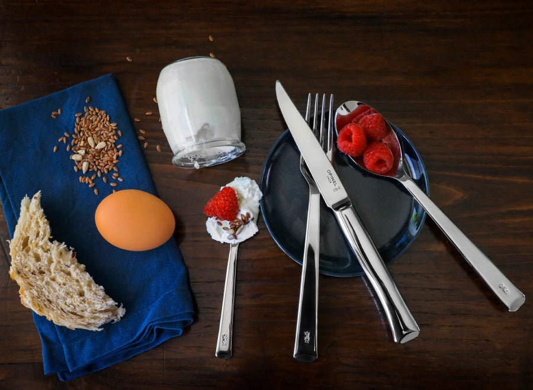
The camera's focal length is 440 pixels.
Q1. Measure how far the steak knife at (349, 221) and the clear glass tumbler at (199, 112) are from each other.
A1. 138 mm

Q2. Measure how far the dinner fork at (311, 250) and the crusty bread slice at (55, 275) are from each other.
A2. 194 mm

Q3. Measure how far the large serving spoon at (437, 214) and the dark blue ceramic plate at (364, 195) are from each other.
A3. 57 mm

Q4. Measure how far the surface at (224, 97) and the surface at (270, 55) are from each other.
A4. 84 mm

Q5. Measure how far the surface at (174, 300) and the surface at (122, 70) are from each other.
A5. 209 mm

